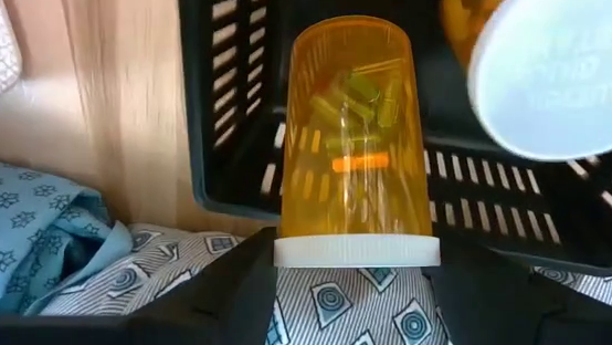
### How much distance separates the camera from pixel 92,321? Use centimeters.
The camera is 3.5cm from pixel 92,321.

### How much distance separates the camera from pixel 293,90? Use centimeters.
The camera is 10.3cm from pixel 293,90.

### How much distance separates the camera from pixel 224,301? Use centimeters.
The camera is 6.2cm from pixel 224,301.

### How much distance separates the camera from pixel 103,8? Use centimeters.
The camera is 14.2cm from pixel 103,8.

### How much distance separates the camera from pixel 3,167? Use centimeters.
The camera is 18.7cm from pixel 3,167.

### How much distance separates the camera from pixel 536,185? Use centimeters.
The camera is 14.3cm from pixel 536,185.

